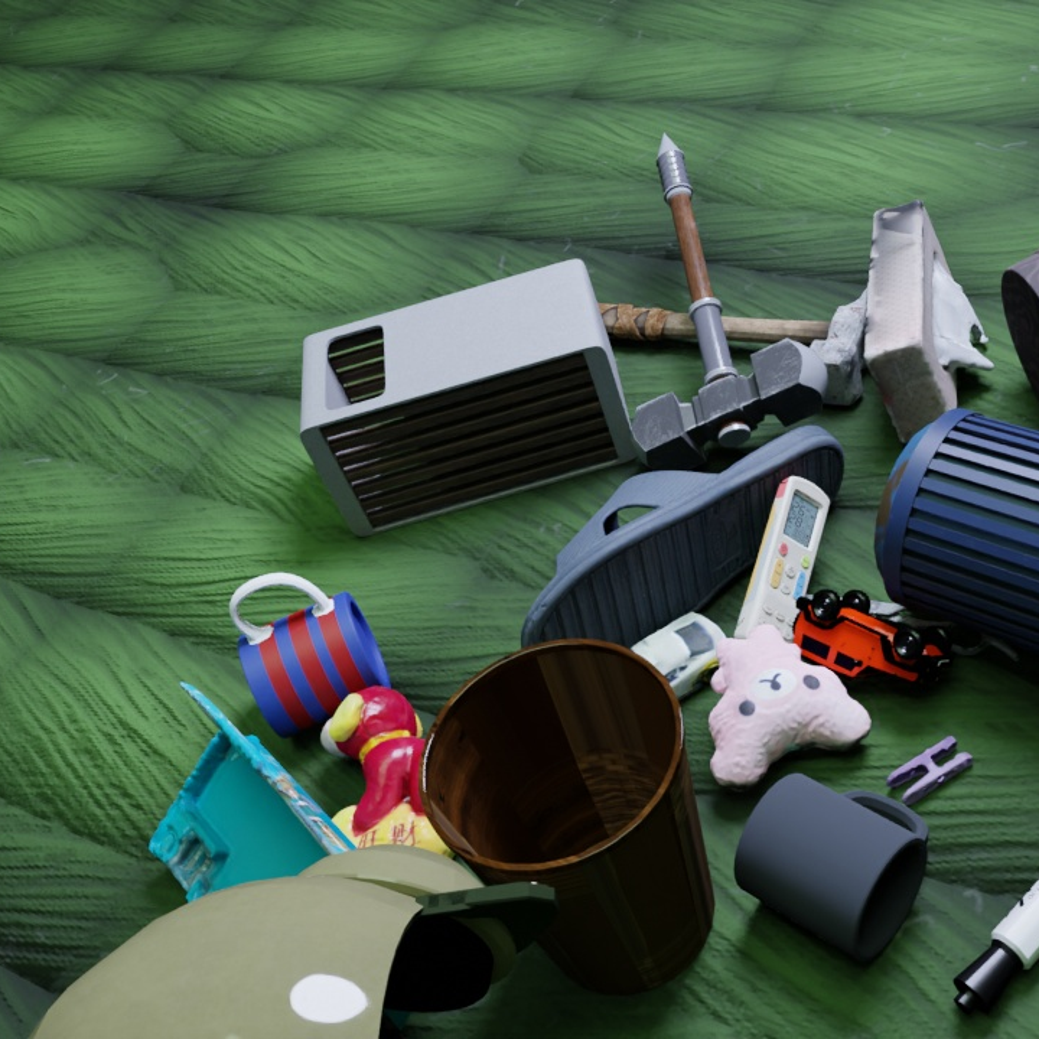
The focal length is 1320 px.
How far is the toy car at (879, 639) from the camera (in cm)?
81.7
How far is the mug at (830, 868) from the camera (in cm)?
72.1
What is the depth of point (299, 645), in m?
0.844
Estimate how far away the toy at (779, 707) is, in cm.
80.1
